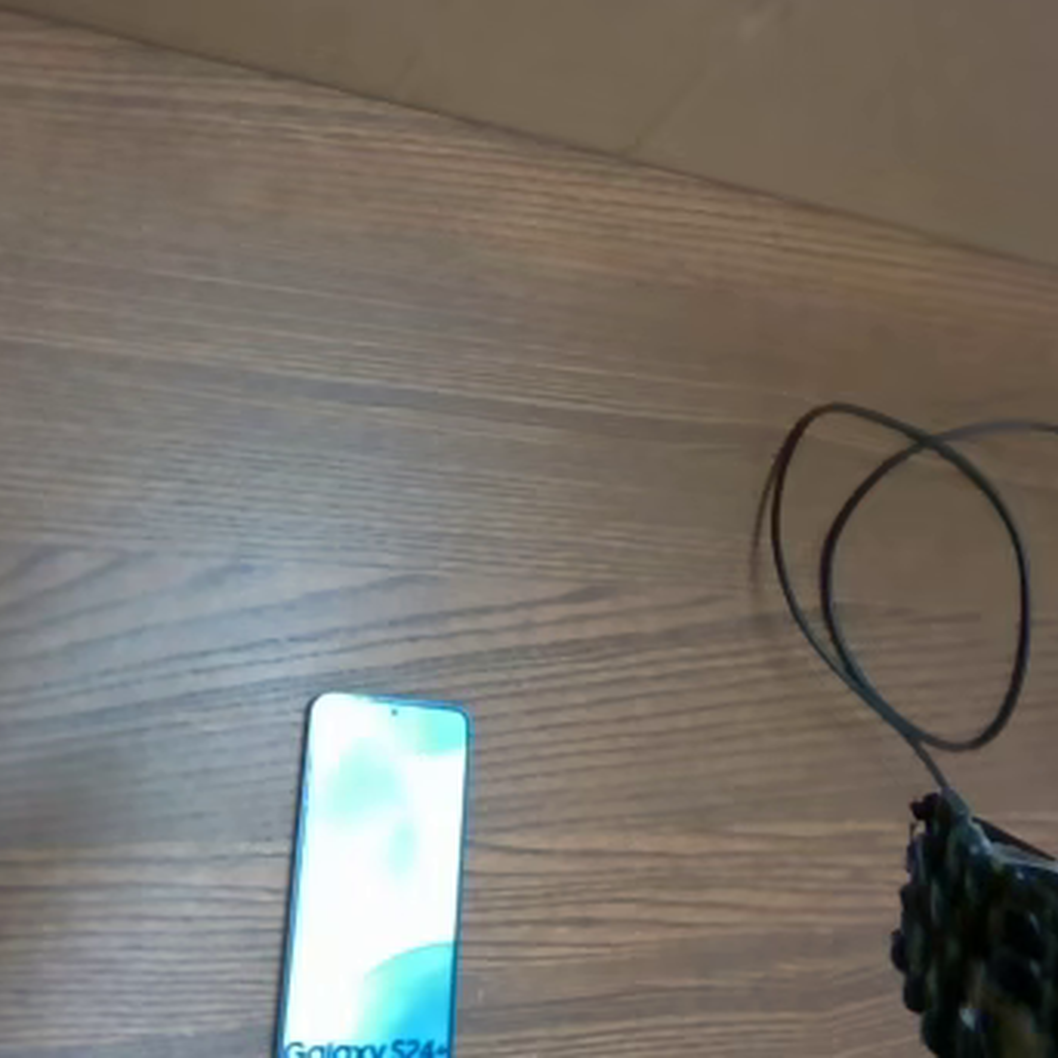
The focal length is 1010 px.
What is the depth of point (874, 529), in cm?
59.8
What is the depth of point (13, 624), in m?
0.408
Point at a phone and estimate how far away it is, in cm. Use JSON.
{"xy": [380, 837], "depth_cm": 43.6}
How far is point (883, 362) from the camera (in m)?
0.635
